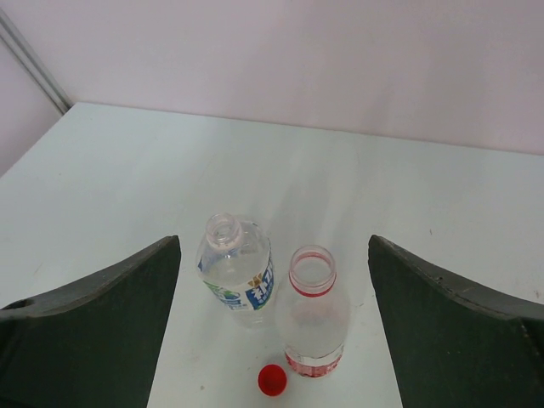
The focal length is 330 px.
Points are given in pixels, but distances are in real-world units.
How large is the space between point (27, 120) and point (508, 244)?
3.138ft

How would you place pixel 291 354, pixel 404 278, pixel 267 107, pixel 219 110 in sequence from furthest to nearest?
pixel 219 110, pixel 267 107, pixel 291 354, pixel 404 278

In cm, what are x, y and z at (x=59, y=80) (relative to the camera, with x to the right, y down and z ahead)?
(-49.9, -29.1, 75.9)

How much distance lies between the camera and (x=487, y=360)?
0.214 feet

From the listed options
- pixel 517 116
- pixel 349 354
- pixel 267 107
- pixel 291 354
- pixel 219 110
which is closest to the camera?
pixel 291 354

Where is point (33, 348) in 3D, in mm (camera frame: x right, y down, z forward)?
(-44, 26, 60)

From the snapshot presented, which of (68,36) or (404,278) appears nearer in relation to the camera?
(404,278)

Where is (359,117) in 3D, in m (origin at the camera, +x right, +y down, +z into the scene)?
(0.144, -0.151, 0.568)

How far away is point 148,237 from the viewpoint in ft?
1.715

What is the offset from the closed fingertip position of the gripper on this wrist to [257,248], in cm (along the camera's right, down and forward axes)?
(-1.5, 2.1, 15.1)

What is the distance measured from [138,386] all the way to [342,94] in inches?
20.50

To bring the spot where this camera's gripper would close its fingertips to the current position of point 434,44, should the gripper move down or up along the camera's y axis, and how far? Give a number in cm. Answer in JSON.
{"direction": "up", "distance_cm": 23.0}

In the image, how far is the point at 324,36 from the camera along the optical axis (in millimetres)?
475

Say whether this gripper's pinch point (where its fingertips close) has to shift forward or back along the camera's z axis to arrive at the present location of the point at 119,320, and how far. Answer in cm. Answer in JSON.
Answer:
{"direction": "back", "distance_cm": 5.7}

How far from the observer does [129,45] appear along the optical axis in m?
0.607

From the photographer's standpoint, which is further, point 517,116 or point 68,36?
point 68,36

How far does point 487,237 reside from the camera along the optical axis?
17.20 inches

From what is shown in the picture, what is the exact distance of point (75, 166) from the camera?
65.3cm

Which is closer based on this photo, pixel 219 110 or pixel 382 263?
pixel 382 263

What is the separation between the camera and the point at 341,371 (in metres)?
0.369

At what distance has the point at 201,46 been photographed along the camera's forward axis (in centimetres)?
55.7

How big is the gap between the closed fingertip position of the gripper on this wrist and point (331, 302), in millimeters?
110

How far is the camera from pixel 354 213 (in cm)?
48.9

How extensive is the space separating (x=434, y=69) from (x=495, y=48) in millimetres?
72

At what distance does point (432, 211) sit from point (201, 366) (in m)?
0.370

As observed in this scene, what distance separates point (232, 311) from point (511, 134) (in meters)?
0.481

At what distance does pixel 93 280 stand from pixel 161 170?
0.544 meters
